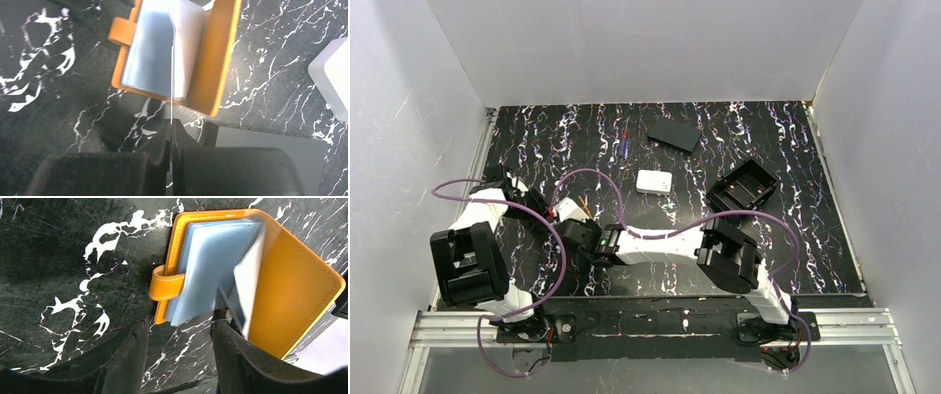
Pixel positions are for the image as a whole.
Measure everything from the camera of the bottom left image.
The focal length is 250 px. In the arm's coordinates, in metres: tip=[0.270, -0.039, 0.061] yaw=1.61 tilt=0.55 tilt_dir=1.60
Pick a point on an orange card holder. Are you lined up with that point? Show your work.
Orange card holder: pixel (294, 287)
Spot straight below the gripper: (151, 284)
Offset right in the image: about 0.089 m
Offset up in the image: about -0.008 m
Image right, in the arm's axes = (cos(yaw), sin(yaw)) = (cos(1.61), sin(1.61)) = (-0.039, 0.999)
Image up, in the arm's axes = (-sin(yaw), cos(yaw)) = (-0.999, -0.039)
Move = offset right * image right + offset up * image up = 0.089 * (-0.039, 0.999) + (-0.008) * (-0.999, -0.039) = (0.005, 0.089) m
Target = tip + move = (0.270, -0.039) + (0.005, 0.089) = (0.275, 0.050) m
Distance to move = sqrt(0.005^2 + 0.089^2) = 0.089 m
Lined up (within 0.02 m)? 0.089 >= 0.02, so no
